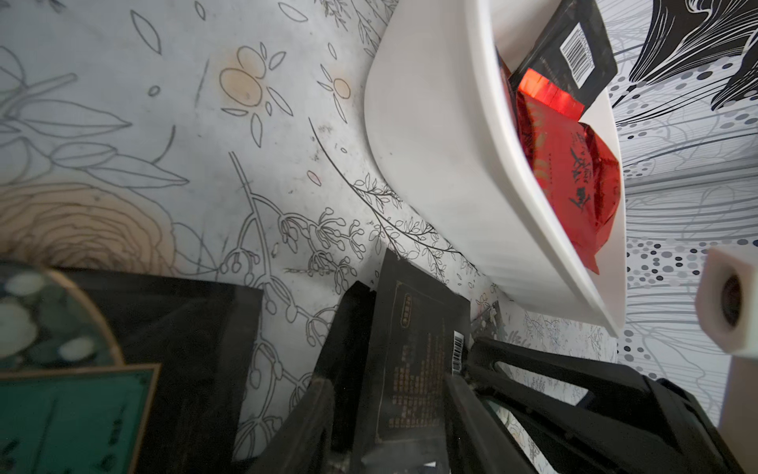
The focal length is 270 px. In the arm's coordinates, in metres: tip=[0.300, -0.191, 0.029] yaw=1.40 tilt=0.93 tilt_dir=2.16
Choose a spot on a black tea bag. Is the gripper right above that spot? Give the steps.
Black tea bag: at (414, 361)
Going straight down, the gripper lands at: (362, 380)
Gap right in the image ≈ 0.027 m
Gap up in the image ≈ 0.002 m
Image right, in the arm's axes = (cos(yaw), sin(yaw)) = (cos(1.40), sin(1.40)) = (0.170, 0.985)
Image up, in the arm's axes = (-sin(yaw), cos(yaw)) = (-0.985, 0.170)
Move = gap right · image right + gap up · image up = 0.027 · (0.170, 0.985) + 0.002 · (-0.985, 0.170) = (0.003, 0.027) m
New position = tip + move = (0.300, -0.191) + (0.003, 0.027) = (0.303, -0.164) m
Length of the move = √(0.003² + 0.027²) = 0.027 m
Lined up (within 0.02 m)? 0.027 ≥ 0.02, so no
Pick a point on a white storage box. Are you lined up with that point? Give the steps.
White storage box: at (430, 164)
Going straight down, the gripper lands at: (362, 380)
Gap right in the image ≈ 0.008 m
Gap up in the image ≈ 0.076 m
Image right, in the arm's axes = (cos(yaw), sin(yaw)) = (cos(1.40), sin(1.40)) = (0.170, 0.985)
Image up, in the arm's axes = (-sin(yaw), cos(yaw)) = (-0.985, 0.170)
Move = gap right · image right + gap up · image up = 0.008 · (0.170, 0.985) + 0.076 · (-0.985, 0.170) = (-0.073, 0.021) m
New position = tip + move = (0.300, -0.191) + (-0.073, 0.021) = (0.227, -0.170) m
Length of the move = √((-0.073)² + 0.021²) = 0.076 m
Lined up (within 0.02 m)? 0.076 ≥ 0.02, so no
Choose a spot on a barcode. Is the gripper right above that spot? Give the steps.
Barcode: at (574, 44)
Going straight down, the gripper lands at: (362, 380)
Gap right in the image ≈ 0.122 m
Gap up in the image ≈ 0.170 m
Image right, in the arm's axes = (cos(yaw), sin(yaw)) = (cos(1.40), sin(1.40)) = (0.170, 0.985)
Image up, in the arm's axes = (-sin(yaw), cos(yaw)) = (-0.985, 0.170)
Move = gap right · image right + gap up · image up = 0.122 · (0.170, 0.985) + 0.170 · (-0.985, 0.170) = (-0.147, 0.149) m
New position = tip + move = (0.300, -0.191) + (-0.147, 0.149) = (0.153, -0.042) m
Length of the move = √((-0.147)² + 0.149²) = 0.209 m
Lined up (within 0.02 m)? 0.209 ≥ 0.02, so no
